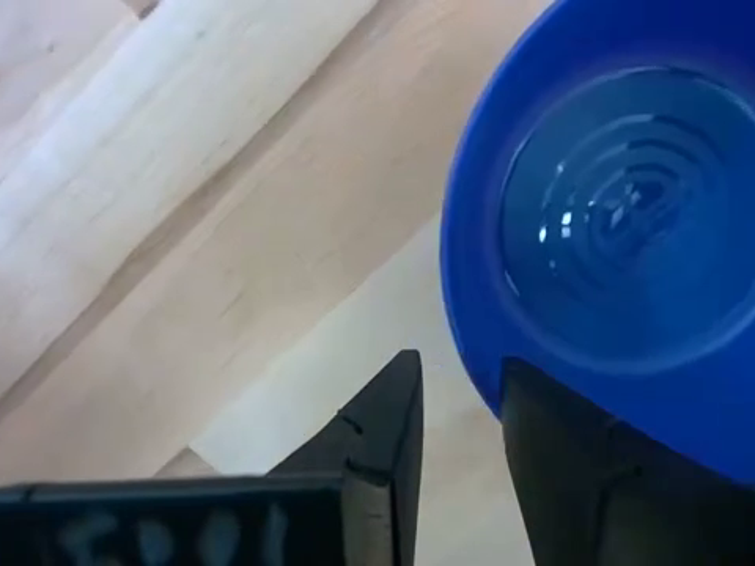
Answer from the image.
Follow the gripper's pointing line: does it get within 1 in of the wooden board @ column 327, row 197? No
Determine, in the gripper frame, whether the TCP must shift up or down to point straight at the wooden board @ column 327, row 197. It's up.
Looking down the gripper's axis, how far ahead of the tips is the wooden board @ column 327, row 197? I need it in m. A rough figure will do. Around 0.05 m forward.
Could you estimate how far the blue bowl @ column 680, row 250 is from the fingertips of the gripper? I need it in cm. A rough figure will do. Something like 8 cm.
